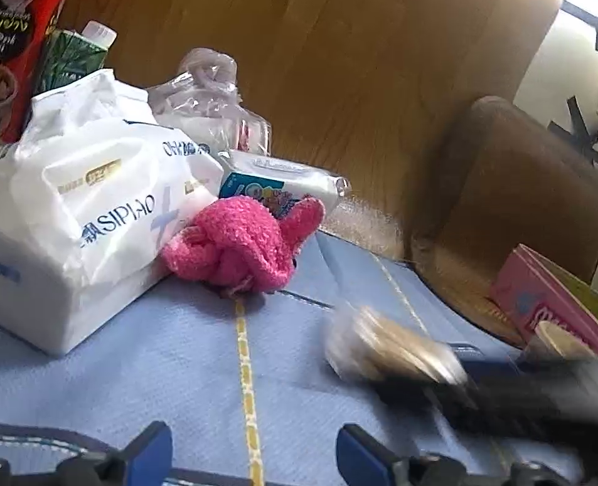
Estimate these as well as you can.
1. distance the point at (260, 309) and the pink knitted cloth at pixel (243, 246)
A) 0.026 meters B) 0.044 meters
B)
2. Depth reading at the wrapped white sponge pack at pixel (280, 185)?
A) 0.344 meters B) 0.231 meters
A)
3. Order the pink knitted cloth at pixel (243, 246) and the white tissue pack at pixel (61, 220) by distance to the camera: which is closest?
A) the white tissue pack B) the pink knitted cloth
A)
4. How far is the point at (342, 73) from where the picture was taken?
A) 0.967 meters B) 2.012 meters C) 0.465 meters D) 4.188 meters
C)
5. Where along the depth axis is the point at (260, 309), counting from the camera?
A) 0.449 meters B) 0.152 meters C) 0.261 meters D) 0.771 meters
C)
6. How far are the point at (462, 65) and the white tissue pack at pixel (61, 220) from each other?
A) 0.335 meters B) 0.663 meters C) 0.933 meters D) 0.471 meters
D)
